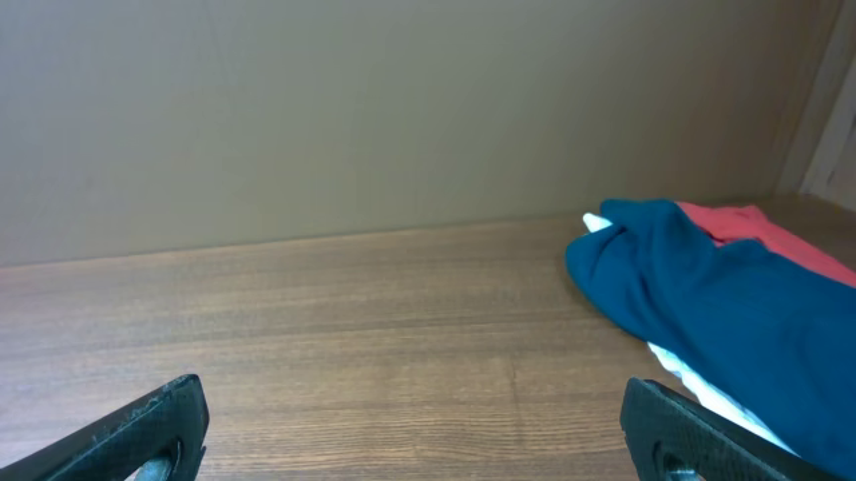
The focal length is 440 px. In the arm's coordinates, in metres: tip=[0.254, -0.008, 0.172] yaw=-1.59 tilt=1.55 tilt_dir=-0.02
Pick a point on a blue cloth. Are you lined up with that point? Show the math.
Blue cloth: pixel (753, 318)
Where the gripper would land if it went straight down: below the image
Offset right in the image ≈ 0.230 m
Offset up in the image ≈ 0.191 m
Image right, in the arm's axes = (cos(yaw), sin(yaw)) = (cos(-1.59), sin(-1.59)) = (-0.019, -1.000)
Image up, in the arm's axes = (-sin(yaw), cos(yaw)) = (1.000, -0.019)
Move = offset right × image right + offset up × image up = 0.230 × (-0.019, -1.000) + 0.191 × (1.000, -0.019) = (0.187, -0.234) m
Target = tip + move = (0.254, -0.008) + (0.187, -0.234) = (0.441, -0.242) m
Length of the move = √(0.187² + (-0.234)²) = 0.300 m
Lined up (within 0.02 m)? 0.300 ≥ 0.02, so no
